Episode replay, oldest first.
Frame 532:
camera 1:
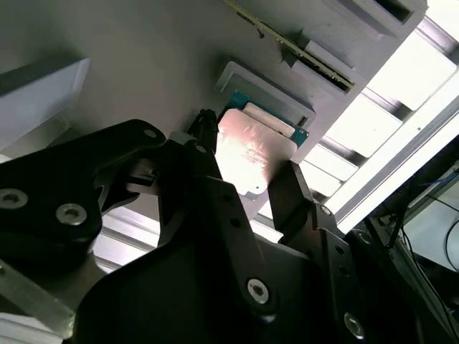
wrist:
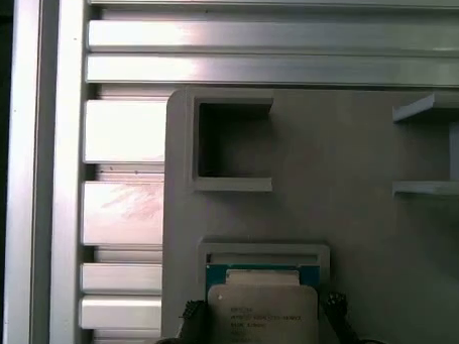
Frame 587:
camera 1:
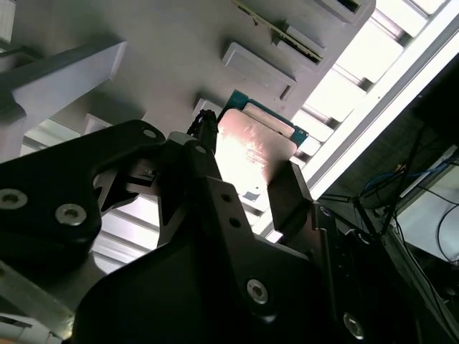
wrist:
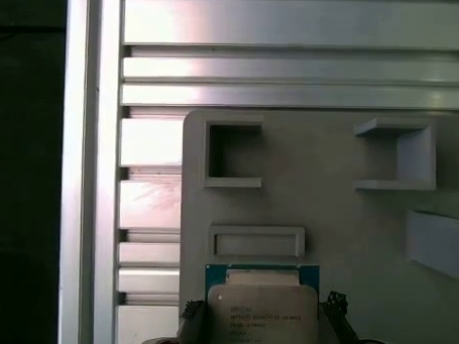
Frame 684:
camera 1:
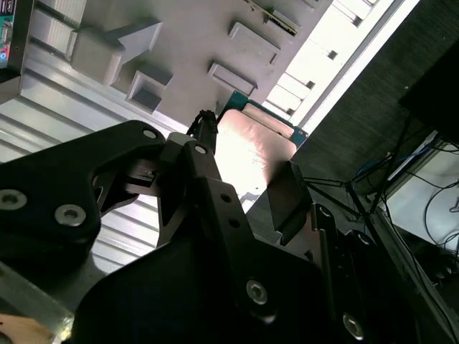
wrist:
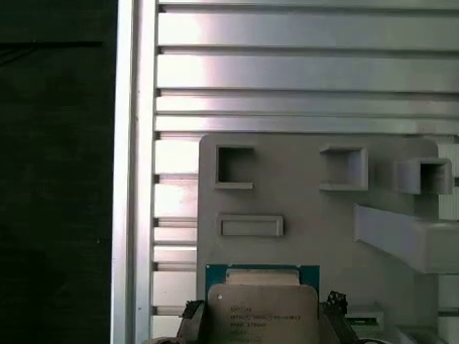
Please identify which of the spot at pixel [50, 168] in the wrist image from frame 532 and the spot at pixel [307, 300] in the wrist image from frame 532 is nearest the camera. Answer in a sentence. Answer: The spot at pixel [307, 300] in the wrist image from frame 532 is closest.
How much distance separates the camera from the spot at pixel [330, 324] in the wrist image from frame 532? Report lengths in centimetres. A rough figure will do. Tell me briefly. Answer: 14 cm.
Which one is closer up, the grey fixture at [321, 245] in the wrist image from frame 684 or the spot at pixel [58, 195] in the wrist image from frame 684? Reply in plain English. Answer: Closer: the grey fixture at [321, 245] in the wrist image from frame 684
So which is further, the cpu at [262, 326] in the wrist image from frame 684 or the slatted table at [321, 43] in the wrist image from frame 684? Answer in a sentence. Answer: The more distant is the slatted table.
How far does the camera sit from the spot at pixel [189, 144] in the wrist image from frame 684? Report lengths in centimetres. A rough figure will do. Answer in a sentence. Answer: That's 37 cm.
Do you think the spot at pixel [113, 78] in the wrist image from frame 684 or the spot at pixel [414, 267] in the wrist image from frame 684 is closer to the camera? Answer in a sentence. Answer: Pretty sure it's the spot at pixel [414, 267] in the wrist image from frame 684.
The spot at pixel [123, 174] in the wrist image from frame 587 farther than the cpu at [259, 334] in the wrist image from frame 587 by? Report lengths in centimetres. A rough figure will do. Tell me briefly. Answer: Roughly 11 cm.
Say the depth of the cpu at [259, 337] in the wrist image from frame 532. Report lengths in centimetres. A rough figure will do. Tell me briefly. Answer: Roughly 15 cm.
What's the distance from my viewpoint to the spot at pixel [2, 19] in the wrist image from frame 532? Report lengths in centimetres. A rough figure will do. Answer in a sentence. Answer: It's 94 cm away.
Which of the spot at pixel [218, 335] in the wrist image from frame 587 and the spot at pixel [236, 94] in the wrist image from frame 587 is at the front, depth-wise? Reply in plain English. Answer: the spot at pixel [218, 335] in the wrist image from frame 587
